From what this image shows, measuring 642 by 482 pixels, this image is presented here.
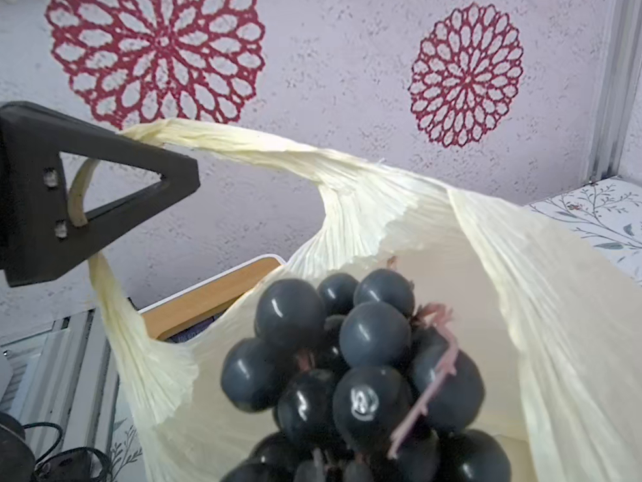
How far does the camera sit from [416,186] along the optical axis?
152 millimetres

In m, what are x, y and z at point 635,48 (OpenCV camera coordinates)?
(0.431, -0.245, 0.586)

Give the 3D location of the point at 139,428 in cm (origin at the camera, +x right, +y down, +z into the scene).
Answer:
(-7.6, 7.3, 18.6)

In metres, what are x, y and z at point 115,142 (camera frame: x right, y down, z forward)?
(-0.083, -0.037, 0.180)

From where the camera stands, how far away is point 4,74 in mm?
433

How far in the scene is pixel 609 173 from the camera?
678 millimetres

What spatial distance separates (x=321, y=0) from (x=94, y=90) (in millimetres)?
253

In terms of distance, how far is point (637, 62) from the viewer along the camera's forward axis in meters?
0.595

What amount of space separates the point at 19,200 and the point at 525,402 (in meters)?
0.178

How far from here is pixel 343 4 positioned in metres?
0.484

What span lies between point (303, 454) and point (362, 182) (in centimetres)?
9.6

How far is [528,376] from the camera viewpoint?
9.0 cm

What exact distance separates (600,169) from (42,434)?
796 mm

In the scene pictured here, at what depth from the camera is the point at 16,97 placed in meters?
0.443

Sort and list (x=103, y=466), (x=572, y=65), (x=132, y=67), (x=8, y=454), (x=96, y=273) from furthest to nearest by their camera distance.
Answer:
1. (x=572, y=65)
2. (x=132, y=67)
3. (x=103, y=466)
4. (x=8, y=454)
5. (x=96, y=273)

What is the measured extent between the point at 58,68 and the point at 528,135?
0.592m

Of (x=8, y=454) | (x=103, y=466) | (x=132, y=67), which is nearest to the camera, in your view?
(x=8, y=454)

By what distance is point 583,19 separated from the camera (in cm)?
57.0

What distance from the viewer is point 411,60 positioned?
53.3cm

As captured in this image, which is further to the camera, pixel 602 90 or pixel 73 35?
pixel 602 90

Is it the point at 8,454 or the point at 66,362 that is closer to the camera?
the point at 8,454

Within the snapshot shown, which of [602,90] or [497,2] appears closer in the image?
[497,2]

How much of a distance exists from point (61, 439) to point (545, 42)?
0.695 metres
